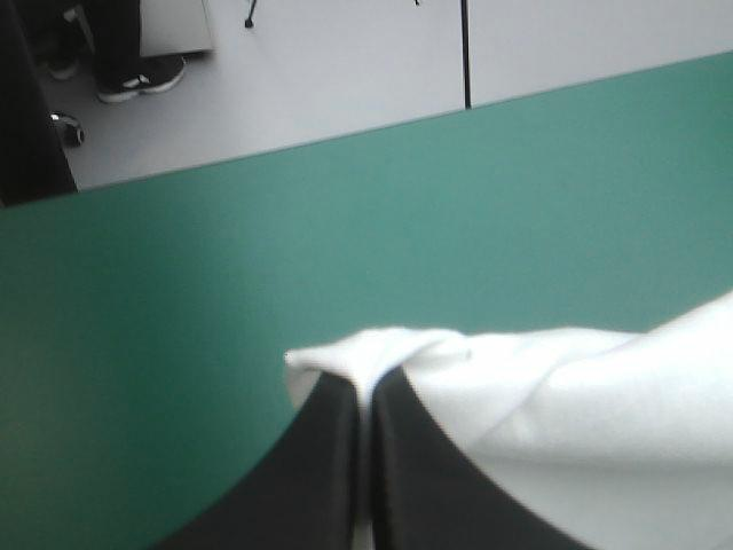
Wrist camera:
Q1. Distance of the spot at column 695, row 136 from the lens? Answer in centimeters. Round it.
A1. 69 cm

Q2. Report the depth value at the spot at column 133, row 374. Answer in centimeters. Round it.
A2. 50 cm

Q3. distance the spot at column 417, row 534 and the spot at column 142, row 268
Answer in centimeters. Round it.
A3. 55 cm

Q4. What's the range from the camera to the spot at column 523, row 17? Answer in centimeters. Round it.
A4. 214 cm

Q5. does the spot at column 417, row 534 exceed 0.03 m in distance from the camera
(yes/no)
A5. yes

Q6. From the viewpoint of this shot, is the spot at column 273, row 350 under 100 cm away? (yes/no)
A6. yes

